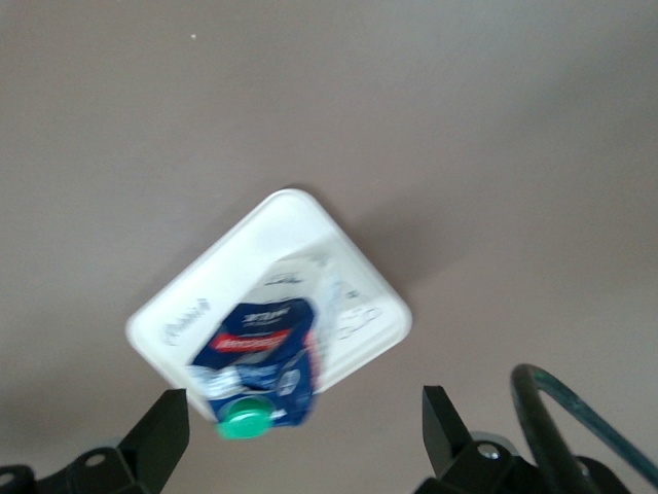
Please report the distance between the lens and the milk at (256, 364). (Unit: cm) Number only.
26
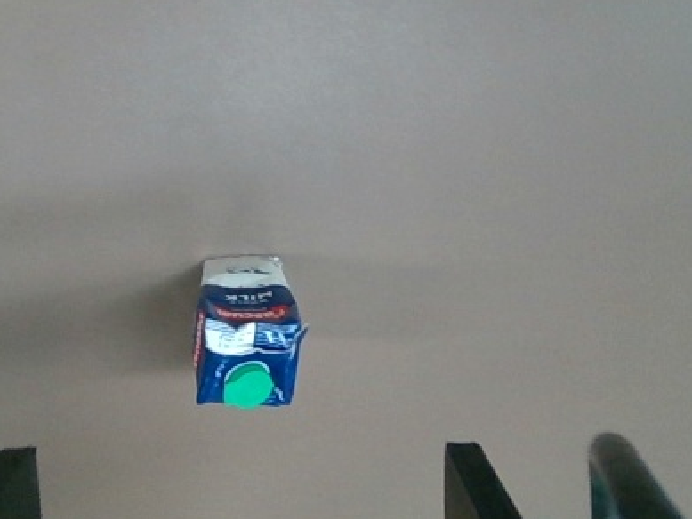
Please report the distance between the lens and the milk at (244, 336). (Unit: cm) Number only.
47
